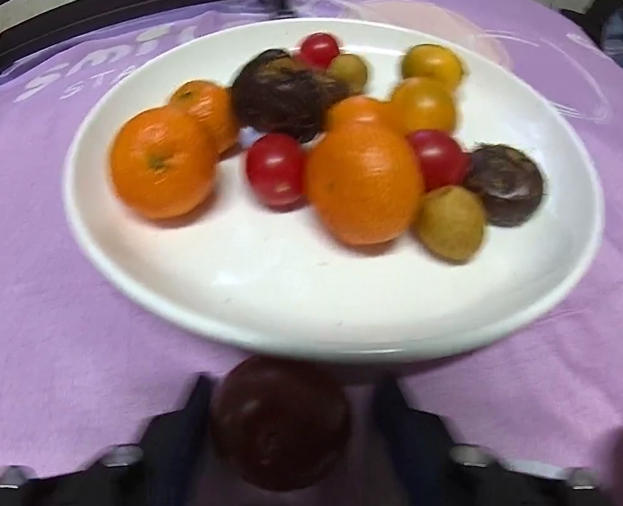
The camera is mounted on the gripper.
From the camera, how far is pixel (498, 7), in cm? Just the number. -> 37.1
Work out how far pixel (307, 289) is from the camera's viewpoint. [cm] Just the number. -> 13.8
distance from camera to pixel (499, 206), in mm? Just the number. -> 150
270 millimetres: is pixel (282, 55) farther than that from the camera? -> no
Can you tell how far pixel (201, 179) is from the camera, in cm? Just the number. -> 14.3
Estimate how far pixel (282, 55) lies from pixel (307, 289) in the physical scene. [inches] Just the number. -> 3.6
